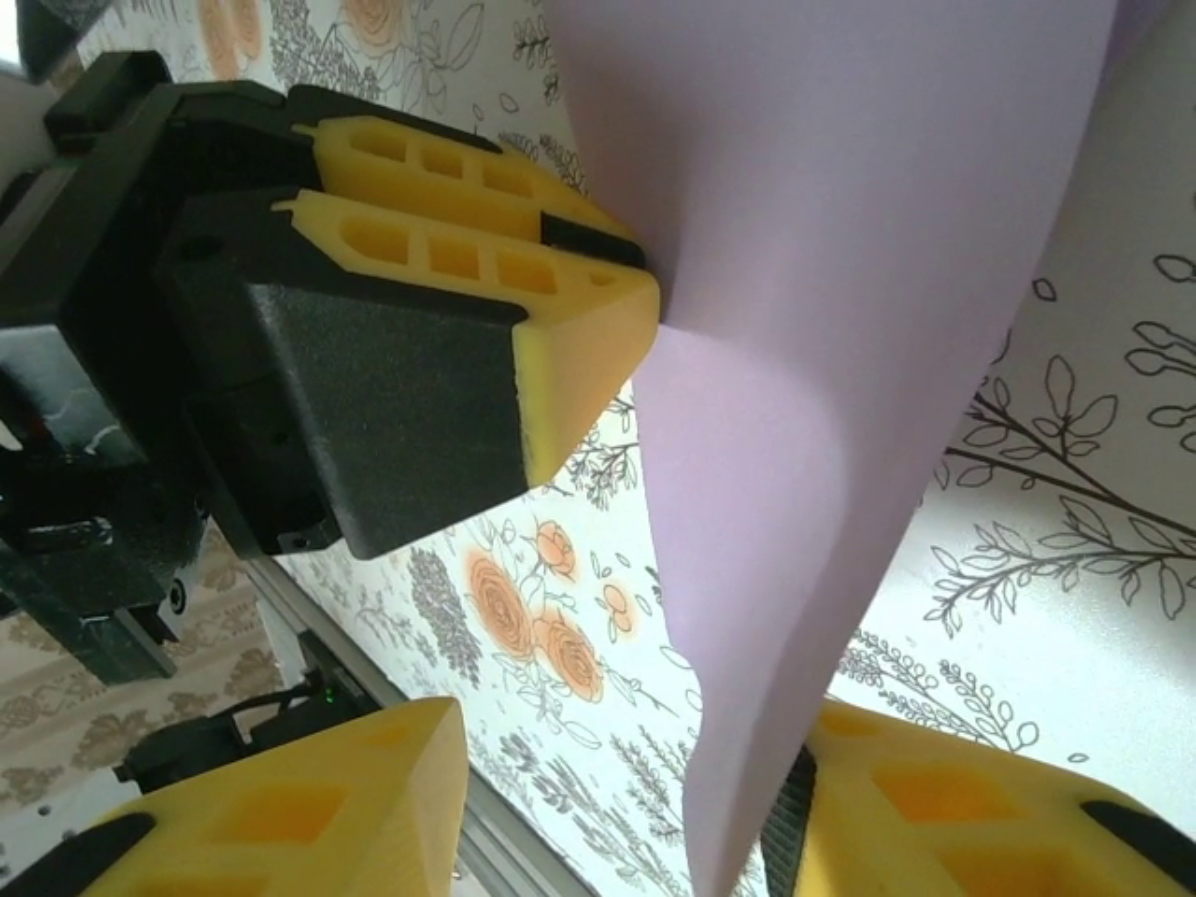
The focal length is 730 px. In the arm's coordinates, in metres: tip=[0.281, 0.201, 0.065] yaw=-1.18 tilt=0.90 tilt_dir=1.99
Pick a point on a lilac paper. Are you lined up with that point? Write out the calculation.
Lilac paper: at (836, 172)
Spot straight below the gripper: (854, 568)
Error right in the image ≈ -0.012 m
Error up in the image ≈ 0.062 m
Image right, in the arm's axes = (cos(yaw), sin(yaw)) = (cos(-1.18), sin(-1.18)) = (0.381, -0.925)
Image up, in the arm's axes = (-sin(yaw), cos(yaw)) = (0.925, 0.381)
Move = error right * image right + error up * image up = -0.012 * (0.381, -0.925) + 0.062 * (0.925, 0.381) = (0.053, 0.035) m
Target = tip + move = (0.281, 0.201) + (0.053, 0.035) = (0.334, 0.236) m
Length of the move = sqrt(0.053^2 + 0.035^2) = 0.064 m
Lined up (within 0.02 m)? 0.064 >= 0.02, so no
